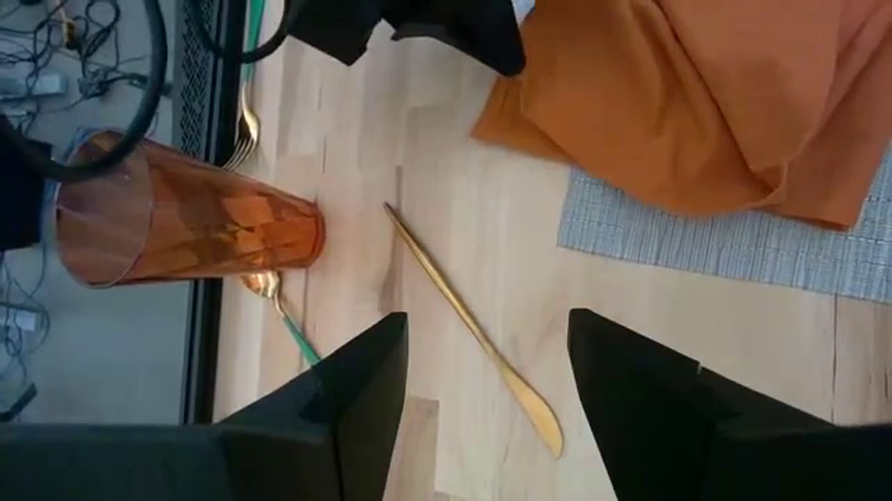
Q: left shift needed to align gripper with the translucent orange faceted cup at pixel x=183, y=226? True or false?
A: true
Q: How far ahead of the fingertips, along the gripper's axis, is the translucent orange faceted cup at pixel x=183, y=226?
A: 5.9 in
